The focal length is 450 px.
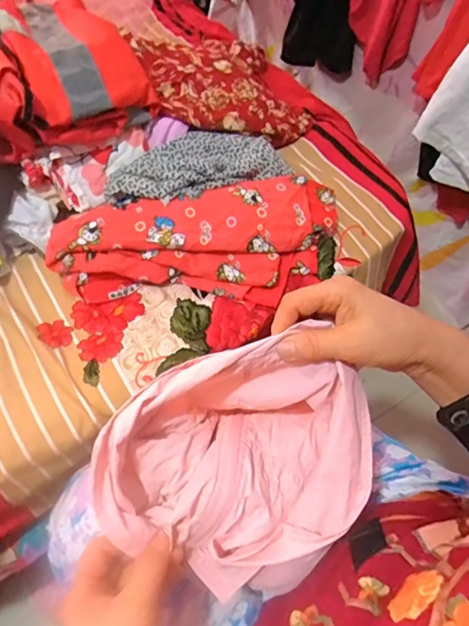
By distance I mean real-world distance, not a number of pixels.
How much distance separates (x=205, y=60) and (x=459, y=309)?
0.84 meters

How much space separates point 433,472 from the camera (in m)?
0.46

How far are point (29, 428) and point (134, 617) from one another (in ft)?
0.81

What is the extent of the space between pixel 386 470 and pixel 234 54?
25.97 inches

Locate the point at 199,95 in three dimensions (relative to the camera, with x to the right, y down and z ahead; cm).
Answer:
(-4.9, -30.1, 63.0)

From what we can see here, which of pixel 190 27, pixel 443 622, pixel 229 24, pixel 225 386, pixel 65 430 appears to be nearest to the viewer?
pixel 443 622

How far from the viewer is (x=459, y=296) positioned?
3.620 feet

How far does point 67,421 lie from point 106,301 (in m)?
0.15

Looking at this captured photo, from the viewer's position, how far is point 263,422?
1.383ft

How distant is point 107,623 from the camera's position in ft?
0.97

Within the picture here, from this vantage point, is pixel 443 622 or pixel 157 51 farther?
pixel 157 51

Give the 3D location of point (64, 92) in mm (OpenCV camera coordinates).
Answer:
(-202, -262, 539)

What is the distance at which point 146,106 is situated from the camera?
58.4 centimetres

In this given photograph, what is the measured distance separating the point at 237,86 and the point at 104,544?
0.60 metres

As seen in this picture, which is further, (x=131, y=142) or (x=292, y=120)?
(x=292, y=120)

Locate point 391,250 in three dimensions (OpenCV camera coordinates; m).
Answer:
(0.222, -0.089, 0.640)

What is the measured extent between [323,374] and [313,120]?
508 mm

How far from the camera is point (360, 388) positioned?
360mm

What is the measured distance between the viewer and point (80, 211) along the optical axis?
22.93 inches

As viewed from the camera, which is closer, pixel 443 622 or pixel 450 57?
pixel 443 622

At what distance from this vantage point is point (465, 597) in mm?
247

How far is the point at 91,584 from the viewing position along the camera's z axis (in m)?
0.31

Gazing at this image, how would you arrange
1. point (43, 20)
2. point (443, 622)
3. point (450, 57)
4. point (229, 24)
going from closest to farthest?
point (443, 622)
point (43, 20)
point (450, 57)
point (229, 24)
